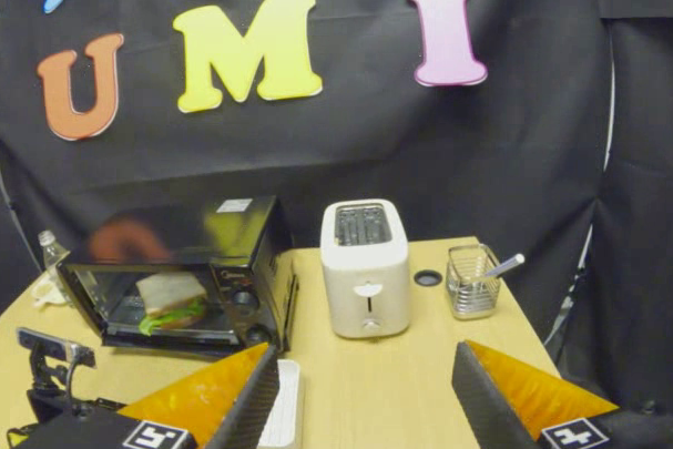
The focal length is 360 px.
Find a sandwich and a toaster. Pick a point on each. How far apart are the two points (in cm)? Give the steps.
Sandwich: pixel (172, 291), depth ≈ 50.3 cm
Toaster: pixel (364, 235), depth ≈ 49.1 cm
Difference in the image plane ≈ 32.1 cm
Depth difference = 50.3 - 49.1 = 1.2 cm
Total distance = sqrt(difference in the image plane^2 + depth difference^2) = sqrt(32.1^2 + 1.2^2) = 32.1 cm
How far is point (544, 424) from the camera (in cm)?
7.3
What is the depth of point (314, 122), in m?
0.76
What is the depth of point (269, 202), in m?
0.56
